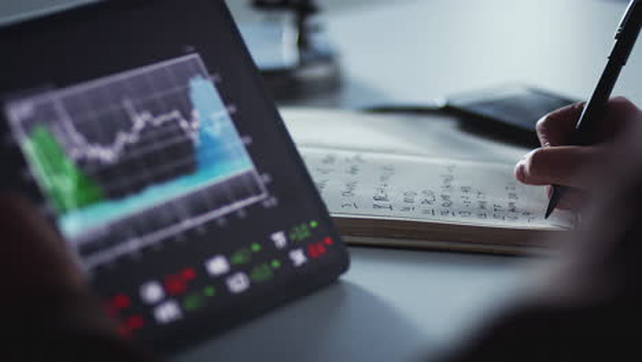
For my depth test, please say which of the smartphone on desk and the spot at pixel [395, 296] is the farther object.
smartphone on desk
Of the two, the spot at pixel [32, 88] and the open notebook @ [425, 195], which one is farther back?
open notebook @ [425, 195]
Tell me how far it is between the open notebook @ [425, 195] and the smartphone on desk @ [506, 110]. Report lengths in m. Digits only.
0.194
